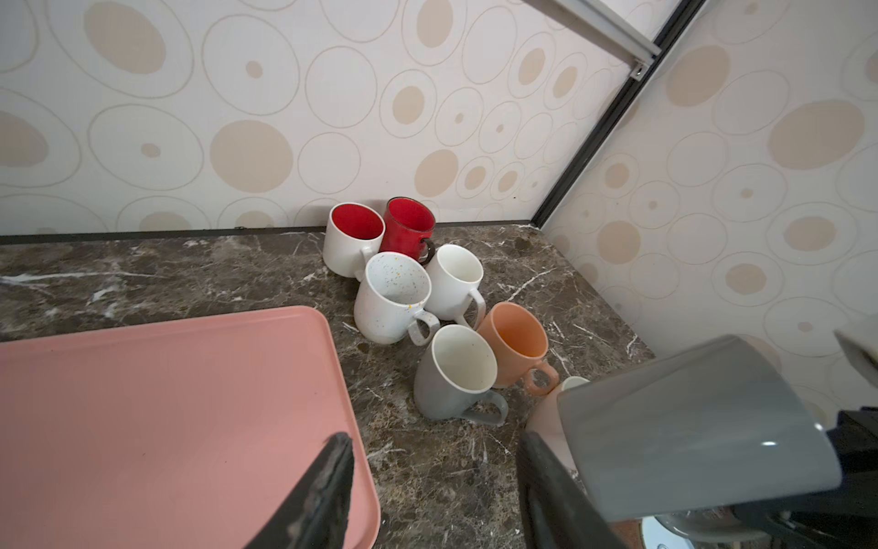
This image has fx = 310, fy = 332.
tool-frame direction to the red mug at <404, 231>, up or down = down
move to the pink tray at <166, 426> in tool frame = left: 248 millimeters, down: 157 millimeters, forward: 137 millimeters
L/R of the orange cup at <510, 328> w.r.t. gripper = right
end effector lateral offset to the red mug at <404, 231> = left: 44 millimeters
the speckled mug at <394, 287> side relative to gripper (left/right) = left
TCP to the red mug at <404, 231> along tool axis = 408 millimeters
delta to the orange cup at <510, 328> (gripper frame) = right: 119 millimeters, down: 190 millimeters, forward: 321 millimeters
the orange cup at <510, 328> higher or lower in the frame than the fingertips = higher
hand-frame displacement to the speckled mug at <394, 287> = left: 56 millimeters, down: 135 millimeters, forward: 346 millimeters
